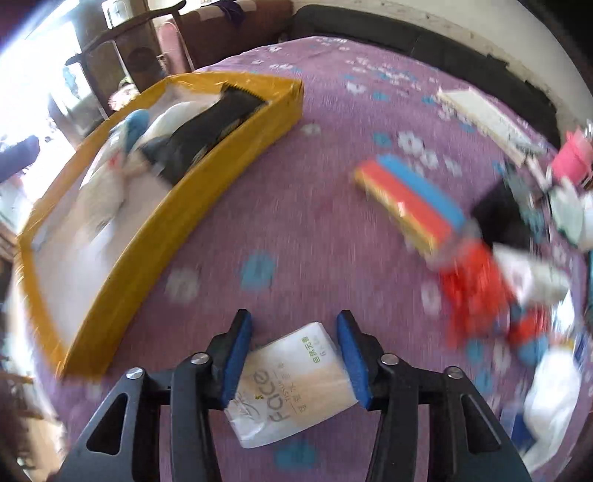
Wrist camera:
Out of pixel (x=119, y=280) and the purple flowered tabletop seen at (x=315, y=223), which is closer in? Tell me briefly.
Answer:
Pixel (x=119, y=280), by the look of it.
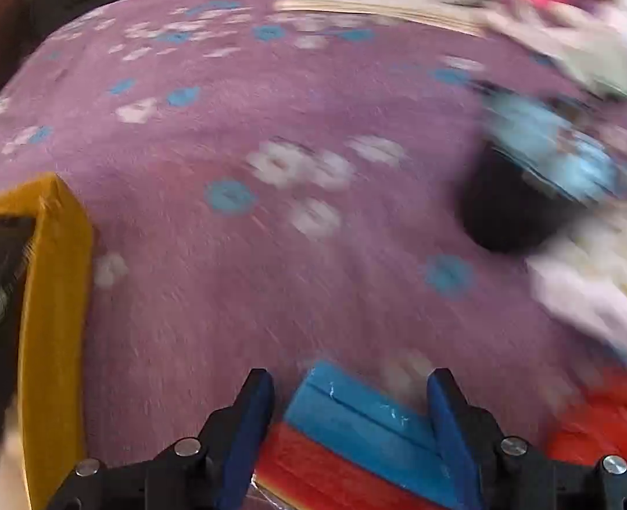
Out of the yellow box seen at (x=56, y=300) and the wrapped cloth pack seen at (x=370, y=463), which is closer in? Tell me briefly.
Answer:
The wrapped cloth pack, by the look of it.
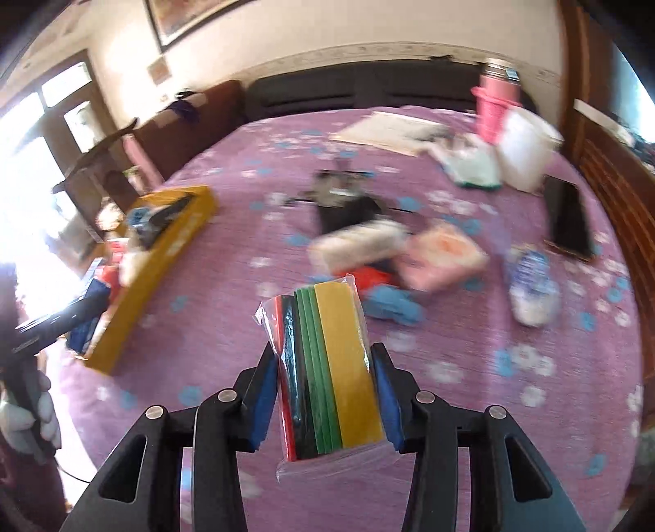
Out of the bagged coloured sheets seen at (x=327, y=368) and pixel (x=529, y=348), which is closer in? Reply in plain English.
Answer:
The bagged coloured sheets seen at (x=327, y=368), by the look of it.
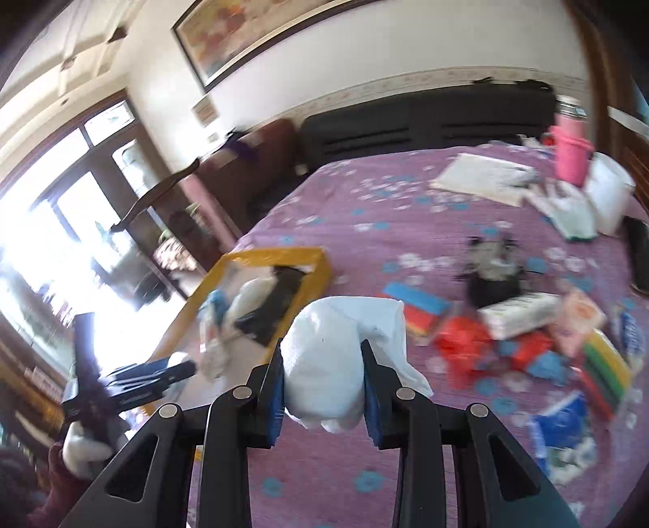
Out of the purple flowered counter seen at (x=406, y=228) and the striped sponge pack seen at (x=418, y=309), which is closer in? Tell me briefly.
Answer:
The striped sponge pack, by the look of it.
